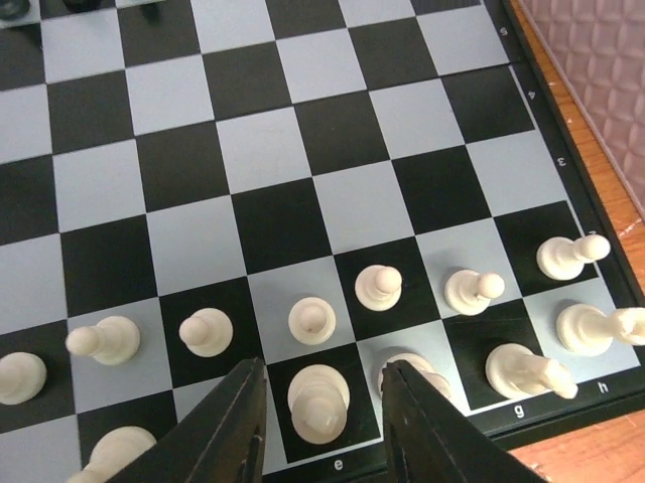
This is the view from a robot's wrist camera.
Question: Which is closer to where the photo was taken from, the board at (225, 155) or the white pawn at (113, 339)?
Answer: The white pawn, it seems.

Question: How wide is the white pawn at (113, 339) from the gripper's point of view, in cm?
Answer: Somewhere near 2 centimetres.

